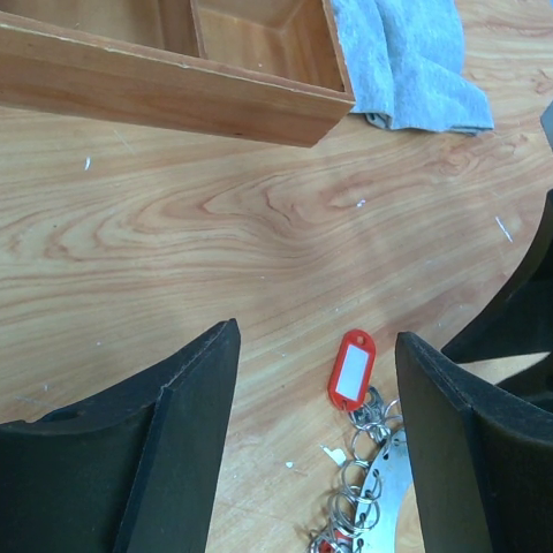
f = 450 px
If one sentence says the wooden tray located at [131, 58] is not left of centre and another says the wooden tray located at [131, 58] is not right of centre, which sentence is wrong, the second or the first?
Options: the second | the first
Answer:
the first
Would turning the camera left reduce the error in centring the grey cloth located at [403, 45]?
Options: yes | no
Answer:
no
